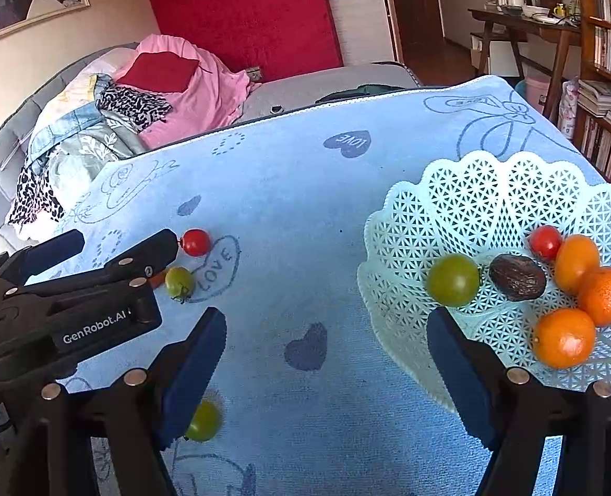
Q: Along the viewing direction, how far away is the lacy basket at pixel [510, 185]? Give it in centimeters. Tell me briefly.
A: The distance between the lens and the lacy basket at pixel [510, 185] is 21.9 cm.
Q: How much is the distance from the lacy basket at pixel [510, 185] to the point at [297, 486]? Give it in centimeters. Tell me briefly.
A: The distance from the lacy basket at pixel [510, 185] to the point at [297, 486] is 26.7 cm.
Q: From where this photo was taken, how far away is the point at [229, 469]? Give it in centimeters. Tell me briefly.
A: The distance between the lens and the point at [229, 469] is 16.7 cm.
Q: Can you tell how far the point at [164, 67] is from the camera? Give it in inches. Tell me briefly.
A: The z-distance from the camera to the point at [164, 67] is 61.4 in.
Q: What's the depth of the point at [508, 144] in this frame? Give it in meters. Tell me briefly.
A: Relative to the camera, the point at [508, 144] sits at a depth of 0.306 m.
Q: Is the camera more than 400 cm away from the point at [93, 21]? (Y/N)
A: N
